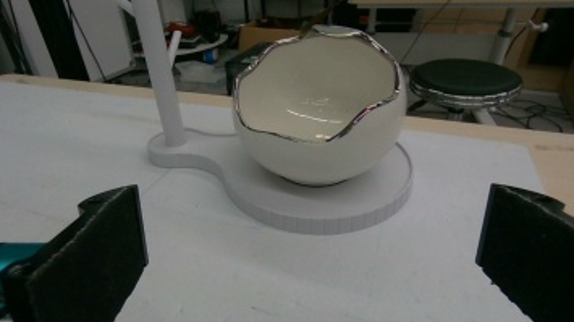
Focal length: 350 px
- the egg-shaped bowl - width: 5.0 inches
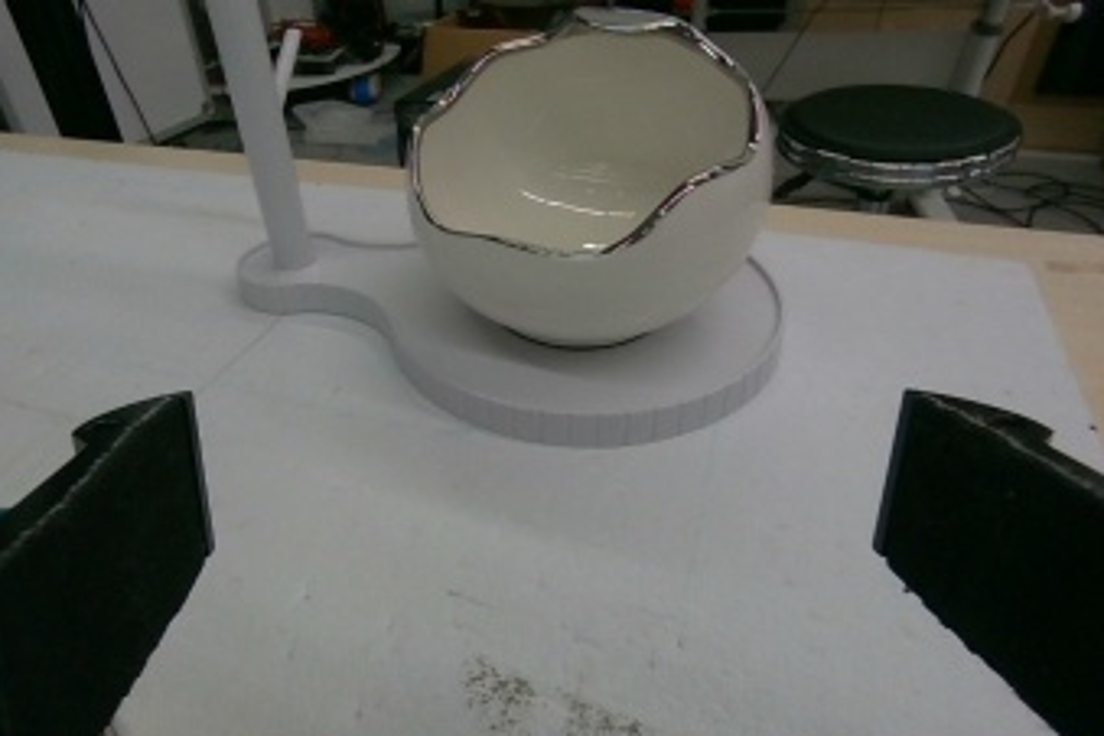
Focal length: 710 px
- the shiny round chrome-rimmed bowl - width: 4.9 inches
